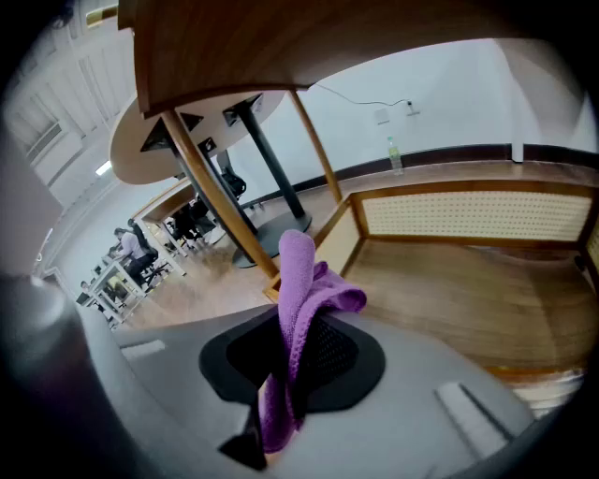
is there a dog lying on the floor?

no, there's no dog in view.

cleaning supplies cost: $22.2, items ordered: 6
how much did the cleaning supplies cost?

the cleaning supplies cost $22.2.

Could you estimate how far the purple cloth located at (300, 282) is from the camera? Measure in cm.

9 centimetres

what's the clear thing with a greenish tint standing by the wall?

a plastic bottle

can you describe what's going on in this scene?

it's a fisheye view of an indoor room with wooden furniture, a round table and a pale wall. the gripper is holding something soft near a low wooden shelf with woven-looking side panels. farther back, someone is sitting at a desk in an office-like area.

